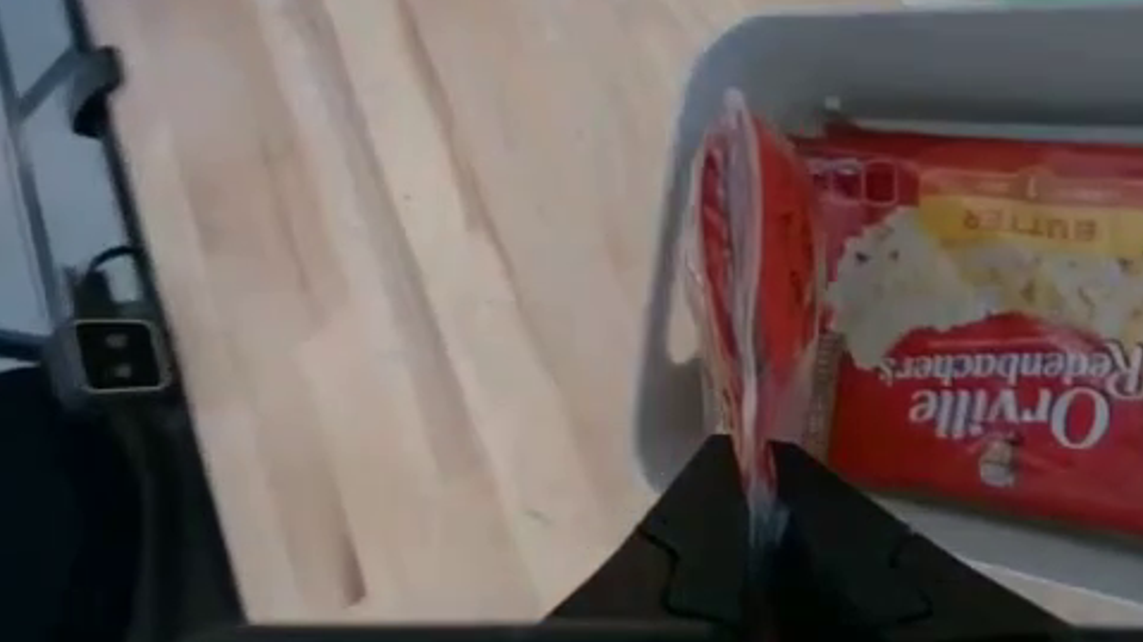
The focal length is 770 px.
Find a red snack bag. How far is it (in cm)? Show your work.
Location: (1103, 301)
Edges: (1085, 525), (1103, 145)
Size in the image = √((1103 - 1085)² + (525 - 145)²) = 380 px
Real size ≈ 10.3 cm
Distance from the camera = focal length · real size / size in the image = 770 · 10.3 / 380 = 20.9 cm
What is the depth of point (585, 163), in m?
0.33
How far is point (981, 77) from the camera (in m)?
0.21
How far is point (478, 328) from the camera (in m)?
0.35
